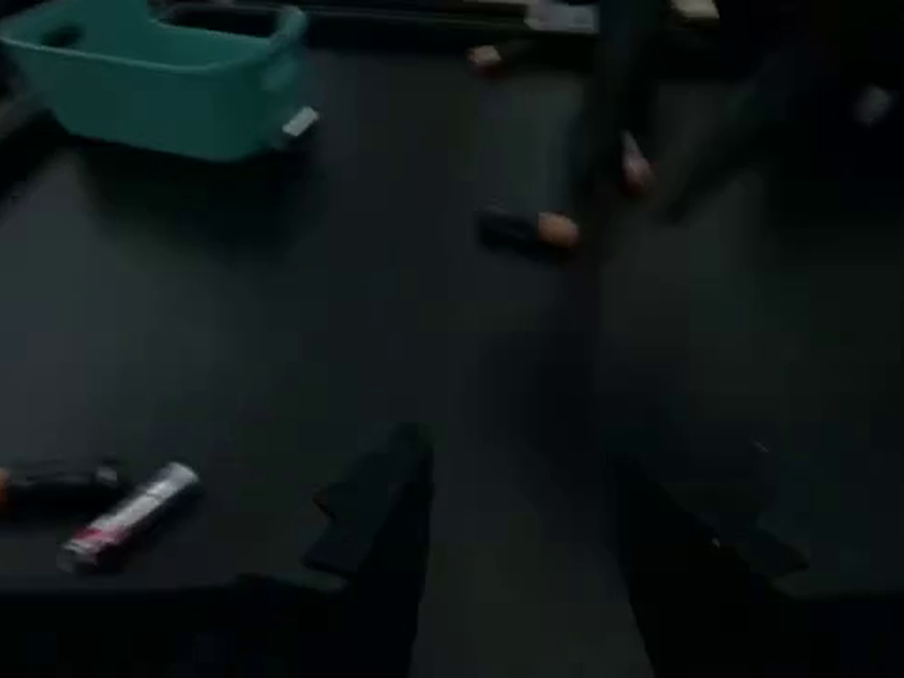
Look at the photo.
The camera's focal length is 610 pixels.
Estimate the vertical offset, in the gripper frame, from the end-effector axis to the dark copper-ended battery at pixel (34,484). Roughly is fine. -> down by 0.05 meters
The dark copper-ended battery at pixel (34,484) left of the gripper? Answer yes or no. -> yes
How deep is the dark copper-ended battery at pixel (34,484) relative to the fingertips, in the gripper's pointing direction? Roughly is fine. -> 0.07 meters
